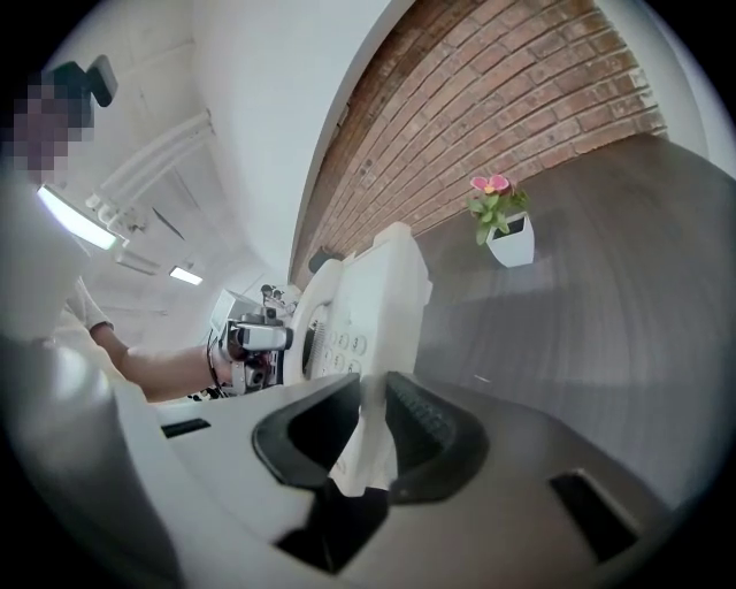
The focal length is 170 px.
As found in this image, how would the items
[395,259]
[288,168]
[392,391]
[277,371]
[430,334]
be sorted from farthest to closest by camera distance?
[288,168] > [430,334] > [277,371] > [395,259] > [392,391]

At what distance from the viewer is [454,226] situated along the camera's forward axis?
0.607 m

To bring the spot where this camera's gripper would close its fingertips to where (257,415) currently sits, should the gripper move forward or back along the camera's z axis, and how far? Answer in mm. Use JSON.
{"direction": "back", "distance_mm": 62}

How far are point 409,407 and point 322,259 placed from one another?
66.93 inches

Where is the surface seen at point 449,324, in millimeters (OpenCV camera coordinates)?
(133, 63, 289)

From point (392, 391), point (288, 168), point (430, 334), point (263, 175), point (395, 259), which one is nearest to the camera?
point (392, 391)

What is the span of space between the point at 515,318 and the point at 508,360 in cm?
6.5

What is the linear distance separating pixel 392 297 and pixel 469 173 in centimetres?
69.4

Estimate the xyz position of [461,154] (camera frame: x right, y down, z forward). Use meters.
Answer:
(0.320, -0.490, 0.496)

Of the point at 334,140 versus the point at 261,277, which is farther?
the point at 261,277

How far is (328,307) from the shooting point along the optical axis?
0.592 feet

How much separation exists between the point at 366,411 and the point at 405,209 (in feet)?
2.974

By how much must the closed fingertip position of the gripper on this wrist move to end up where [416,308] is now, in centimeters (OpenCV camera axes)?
(4.0, -3.8, 2.2)

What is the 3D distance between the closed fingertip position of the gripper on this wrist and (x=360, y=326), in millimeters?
34

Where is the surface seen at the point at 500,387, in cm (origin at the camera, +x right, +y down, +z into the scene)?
(14.2, 10.9, 15.3)

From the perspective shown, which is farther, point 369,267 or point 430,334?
point 430,334

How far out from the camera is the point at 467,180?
555 millimetres

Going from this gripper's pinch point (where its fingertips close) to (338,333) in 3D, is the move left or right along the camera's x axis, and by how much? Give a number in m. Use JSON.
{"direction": "left", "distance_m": 0.024}

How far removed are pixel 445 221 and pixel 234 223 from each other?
4100 mm

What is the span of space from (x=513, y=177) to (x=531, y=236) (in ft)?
1.450

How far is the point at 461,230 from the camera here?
53.6 centimetres

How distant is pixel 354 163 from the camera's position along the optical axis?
0.788 meters

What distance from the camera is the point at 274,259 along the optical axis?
3017 mm

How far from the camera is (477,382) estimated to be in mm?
178

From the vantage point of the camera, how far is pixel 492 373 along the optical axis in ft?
0.565

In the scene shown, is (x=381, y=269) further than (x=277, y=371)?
No

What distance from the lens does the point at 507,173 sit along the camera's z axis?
44.3 centimetres
